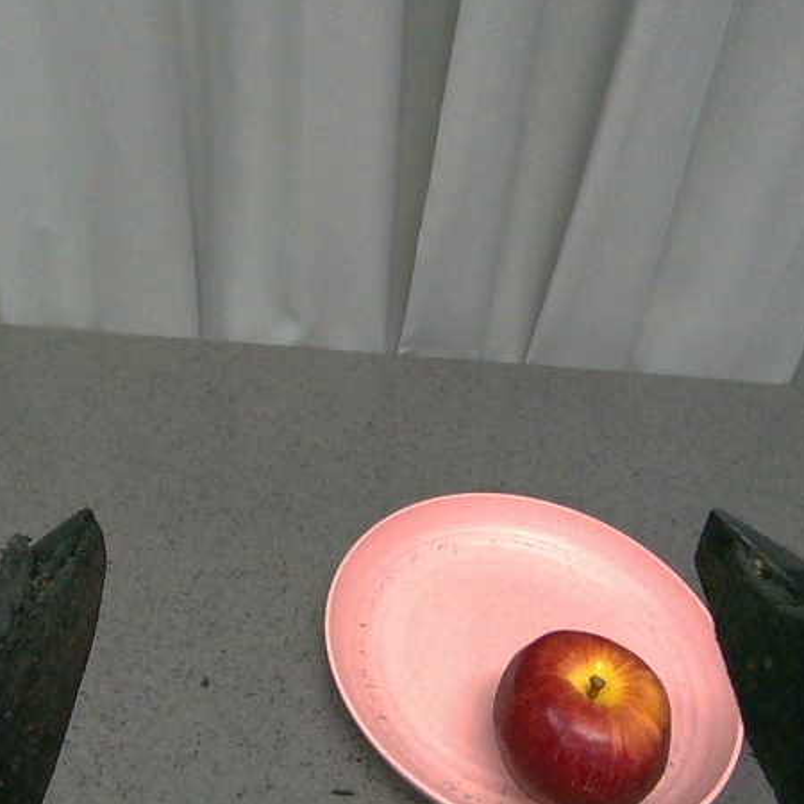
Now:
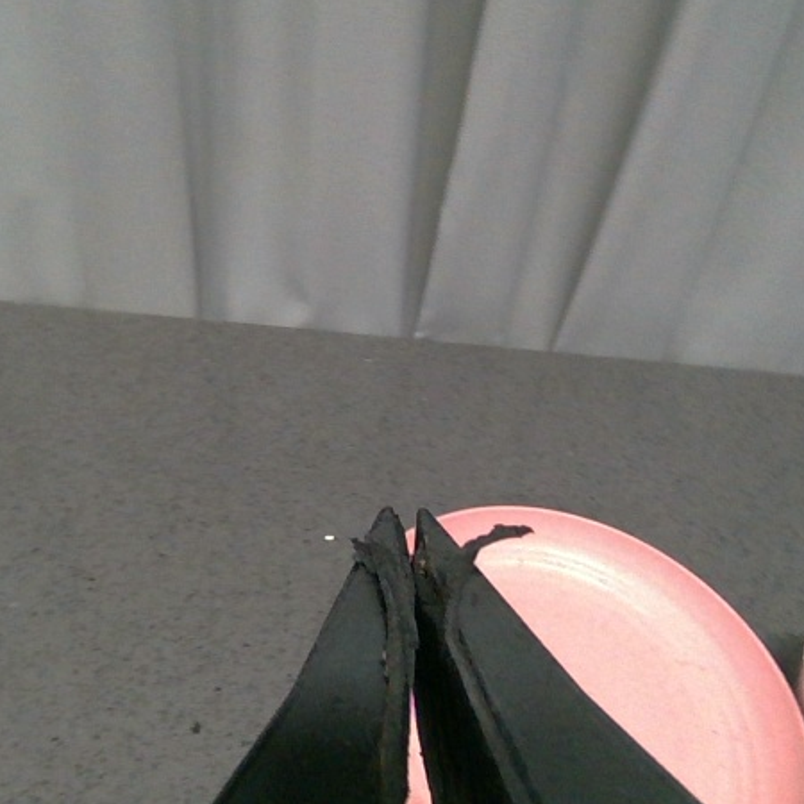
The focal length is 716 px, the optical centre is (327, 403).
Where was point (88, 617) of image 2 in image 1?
[107, 593]
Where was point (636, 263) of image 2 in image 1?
[596, 281]
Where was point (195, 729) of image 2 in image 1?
[204, 684]
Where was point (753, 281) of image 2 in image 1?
[702, 295]
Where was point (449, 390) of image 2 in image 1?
[429, 398]
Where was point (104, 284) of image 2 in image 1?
[113, 308]
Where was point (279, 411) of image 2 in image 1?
[275, 418]
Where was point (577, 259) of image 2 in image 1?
[543, 278]
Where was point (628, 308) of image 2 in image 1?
[591, 321]
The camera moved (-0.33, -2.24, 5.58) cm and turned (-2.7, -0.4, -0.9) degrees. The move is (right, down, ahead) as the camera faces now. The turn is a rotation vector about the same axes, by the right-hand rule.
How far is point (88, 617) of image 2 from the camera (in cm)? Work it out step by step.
Match in image 1: (107, 593)
Lens distortion: small
With the camera's turn undone = (107, 593) rotated by (2.7, 0.4, 0.9) degrees = (112, 554)
Shift in y = 554 − 617 = -63 px
Pixels from centre = 554 − 403 = 151 px
Depth = (focal length × move down − pixels from centre × move ahead) ÷ shift = (716 × (-2.24) − 151 × 5.58) ÷ (-63) = (-1603.84 − 842.58) ÷ (-63) = -2446.42 ÷ (-63) = 38.8 cm
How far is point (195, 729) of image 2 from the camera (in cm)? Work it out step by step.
Match in image 1: (204, 684)
Lens distortion: small
With the camera's turn undone = (204, 684) rotated by (2.7, 0.4, 0.9) degrees = (207, 644)
Shift in y = 644 − 729 = -85 px
Pixels from centre = 644 − 403 = 241 px
Depth = (focal length × move down − pixels from centre × move ahead) ÷ shift = (716 × (-2.24) − 241 × 5.58) ÷ (-85) = (-1603.84 − 1344.78) ÷ (-85) = -2948.62 ÷ (-85) = 34.7 cm
